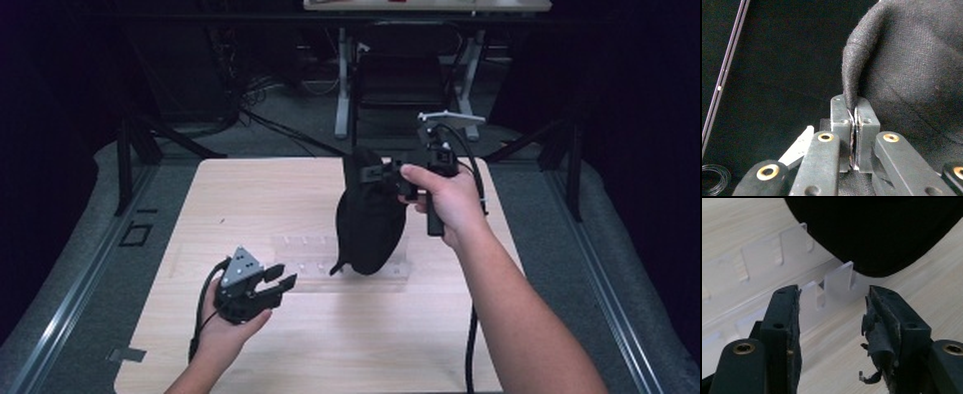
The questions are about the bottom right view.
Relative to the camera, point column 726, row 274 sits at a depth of 22.0 centimetres.
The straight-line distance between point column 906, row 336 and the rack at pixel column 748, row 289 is 19.9 centimetres.
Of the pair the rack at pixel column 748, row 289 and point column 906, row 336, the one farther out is the rack at pixel column 748, row 289.
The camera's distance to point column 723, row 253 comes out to 30.9 centimetres.
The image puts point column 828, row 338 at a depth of 25.5 centimetres.
